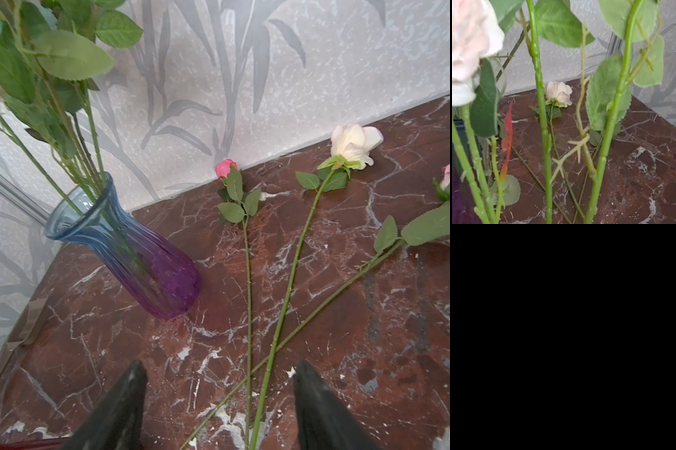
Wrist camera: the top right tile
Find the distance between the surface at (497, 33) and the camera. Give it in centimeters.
11.3cm, roughly.
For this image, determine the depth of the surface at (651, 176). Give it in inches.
It's roughly 22.6in from the lens.
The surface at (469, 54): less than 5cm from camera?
no
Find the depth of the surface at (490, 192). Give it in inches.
The surface at (490, 192) sits about 6.0in away.
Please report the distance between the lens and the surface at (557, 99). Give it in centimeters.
The surface at (557, 99) sits about 69.1cm away.
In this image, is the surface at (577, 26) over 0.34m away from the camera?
no
